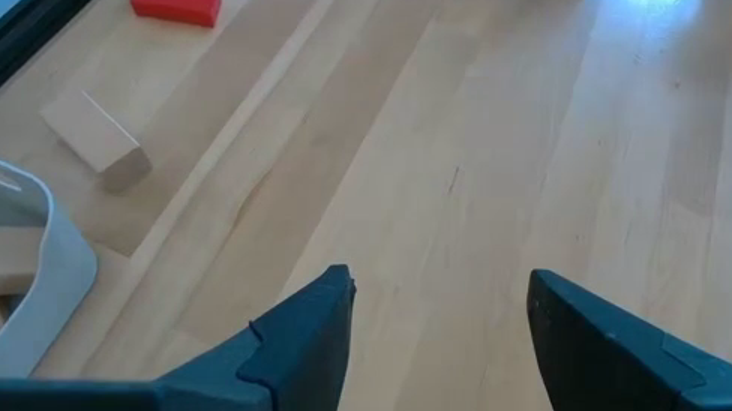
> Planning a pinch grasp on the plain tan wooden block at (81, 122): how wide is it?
My estimate is 3.0 centimeters.
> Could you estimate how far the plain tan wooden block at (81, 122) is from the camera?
It's about 30.4 centimeters away.
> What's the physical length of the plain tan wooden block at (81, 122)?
It comes to about 7.0 centimeters.
